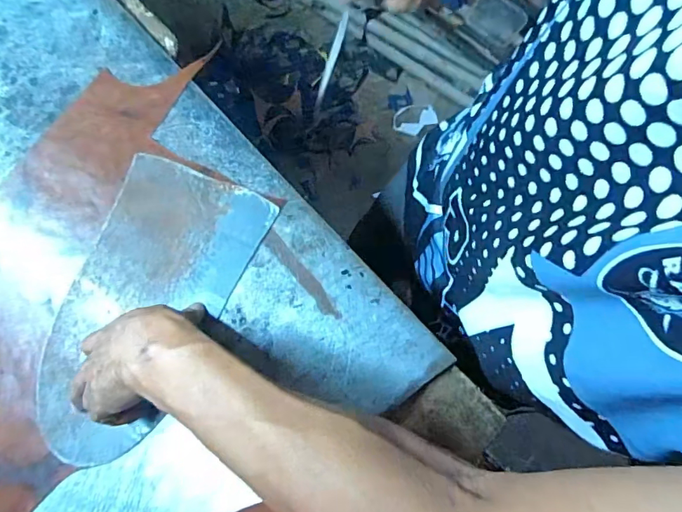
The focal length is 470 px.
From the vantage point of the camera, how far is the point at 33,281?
47.2cm

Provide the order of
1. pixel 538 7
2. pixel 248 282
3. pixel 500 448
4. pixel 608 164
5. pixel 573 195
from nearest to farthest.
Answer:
1. pixel 608 164
2. pixel 573 195
3. pixel 500 448
4. pixel 248 282
5. pixel 538 7

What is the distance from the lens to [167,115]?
20.42 inches

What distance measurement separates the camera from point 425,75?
1.637 m

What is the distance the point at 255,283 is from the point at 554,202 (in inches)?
11.43

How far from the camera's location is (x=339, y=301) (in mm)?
460

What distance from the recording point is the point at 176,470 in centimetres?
41.6

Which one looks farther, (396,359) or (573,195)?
(396,359)

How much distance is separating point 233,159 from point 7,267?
25.2cm

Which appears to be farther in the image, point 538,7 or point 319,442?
point 538,7

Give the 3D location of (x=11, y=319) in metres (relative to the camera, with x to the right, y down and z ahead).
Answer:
(-0.322, 0.062, 0.460)

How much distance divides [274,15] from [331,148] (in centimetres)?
58.5

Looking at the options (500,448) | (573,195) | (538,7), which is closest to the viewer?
(573,195)

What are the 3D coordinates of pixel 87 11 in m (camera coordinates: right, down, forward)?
(-0.299, -0.289, 0.556)

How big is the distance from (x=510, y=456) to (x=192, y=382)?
0.284m

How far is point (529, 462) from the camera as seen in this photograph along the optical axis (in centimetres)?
40.1

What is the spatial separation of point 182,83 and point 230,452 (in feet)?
1.374

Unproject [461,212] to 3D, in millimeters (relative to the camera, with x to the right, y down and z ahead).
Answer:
(97, -35, 377)

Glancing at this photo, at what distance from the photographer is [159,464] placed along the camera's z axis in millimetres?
420

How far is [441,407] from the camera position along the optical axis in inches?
17.01

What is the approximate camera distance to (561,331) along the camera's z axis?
0.278 m

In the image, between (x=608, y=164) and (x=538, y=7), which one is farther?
(x=538, y=7)

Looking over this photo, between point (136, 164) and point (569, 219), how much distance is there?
426 mm
